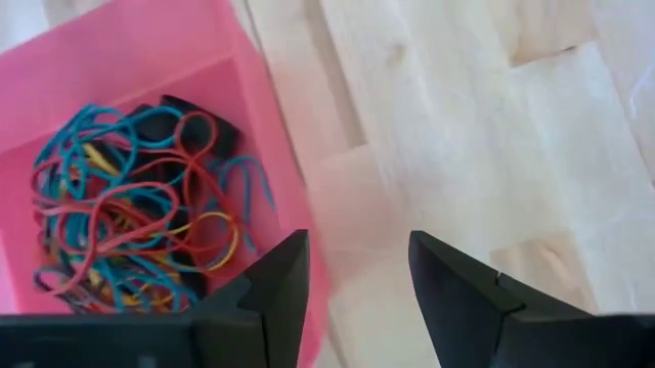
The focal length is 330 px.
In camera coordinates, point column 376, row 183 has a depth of 0.196 m.
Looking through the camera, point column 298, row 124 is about 0.205 m away.
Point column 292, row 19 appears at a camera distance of 0.205 m.
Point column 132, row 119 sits 0.188 m from the camera.
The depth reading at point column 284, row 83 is 0.206 m.
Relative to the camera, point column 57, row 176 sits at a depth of 0.188 m.
